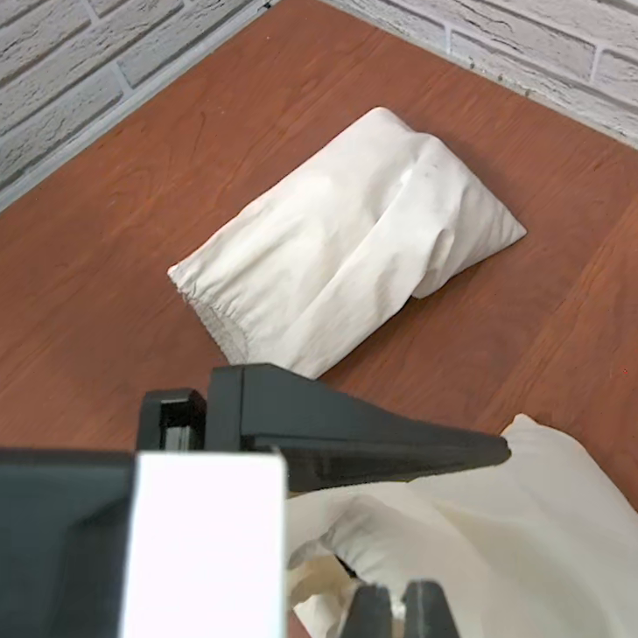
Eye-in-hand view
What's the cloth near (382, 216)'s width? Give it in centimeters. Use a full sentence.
The estimated width of the cloth near (382, 216) is 14.1 centimeters.
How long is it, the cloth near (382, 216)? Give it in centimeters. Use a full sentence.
The length of the cloth near (382, 216) is about 24.5 centimeters.
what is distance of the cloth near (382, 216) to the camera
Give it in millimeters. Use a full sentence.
The distance from the camera to the cloth near (382, 216) is 475 millimeters.
